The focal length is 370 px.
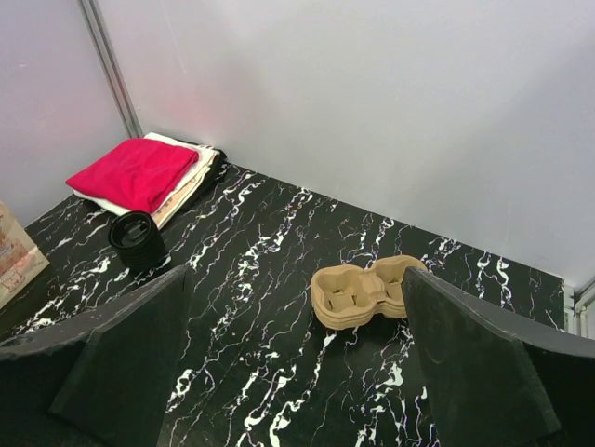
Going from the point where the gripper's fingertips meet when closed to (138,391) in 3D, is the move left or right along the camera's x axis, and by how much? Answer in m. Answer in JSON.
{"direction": "left", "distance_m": 0.043}

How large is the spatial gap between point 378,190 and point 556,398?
2.557 ft

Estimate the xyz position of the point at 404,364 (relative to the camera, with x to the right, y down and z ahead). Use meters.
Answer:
(0.177, 0.233, 0.618)

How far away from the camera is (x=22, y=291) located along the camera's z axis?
2.295ft

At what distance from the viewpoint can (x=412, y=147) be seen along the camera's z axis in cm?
71.0

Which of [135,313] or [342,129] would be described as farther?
[342,129]

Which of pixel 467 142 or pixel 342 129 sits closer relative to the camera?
pixel 467 142

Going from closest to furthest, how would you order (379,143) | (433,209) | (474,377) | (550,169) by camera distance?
(474,377)
(550,169)
(379,143)
(433,209)

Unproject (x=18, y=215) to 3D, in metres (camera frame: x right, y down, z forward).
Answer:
(-0.671, -0.028, 0.854)

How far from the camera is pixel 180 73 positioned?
2.786ft

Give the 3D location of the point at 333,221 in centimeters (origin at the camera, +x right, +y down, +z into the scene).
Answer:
(7.4, -1.5, 84.5)

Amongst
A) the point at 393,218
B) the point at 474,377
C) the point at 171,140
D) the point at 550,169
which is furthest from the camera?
the point at 171,140

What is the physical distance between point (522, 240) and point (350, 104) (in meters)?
0.446

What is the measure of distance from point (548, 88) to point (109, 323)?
2.162 feet

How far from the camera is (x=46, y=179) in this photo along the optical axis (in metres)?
0.886

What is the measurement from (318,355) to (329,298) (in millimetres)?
100

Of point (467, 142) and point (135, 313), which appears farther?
point (467, 142)

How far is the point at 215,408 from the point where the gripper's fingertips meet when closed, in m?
0.509

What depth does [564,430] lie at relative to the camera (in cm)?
6.2

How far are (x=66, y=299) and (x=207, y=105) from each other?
52.2cm

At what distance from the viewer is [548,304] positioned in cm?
70.4

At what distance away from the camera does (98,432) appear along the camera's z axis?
0.264 feet

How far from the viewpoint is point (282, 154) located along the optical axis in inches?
34.55

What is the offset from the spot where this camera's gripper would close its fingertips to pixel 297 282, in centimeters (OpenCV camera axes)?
(-0.6, 9.0, 57.9)

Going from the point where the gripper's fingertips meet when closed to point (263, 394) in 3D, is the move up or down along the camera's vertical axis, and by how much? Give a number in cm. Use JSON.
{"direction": "down", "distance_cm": 24.8}

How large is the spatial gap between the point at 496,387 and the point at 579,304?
0.830m

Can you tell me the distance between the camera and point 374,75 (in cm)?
64.9
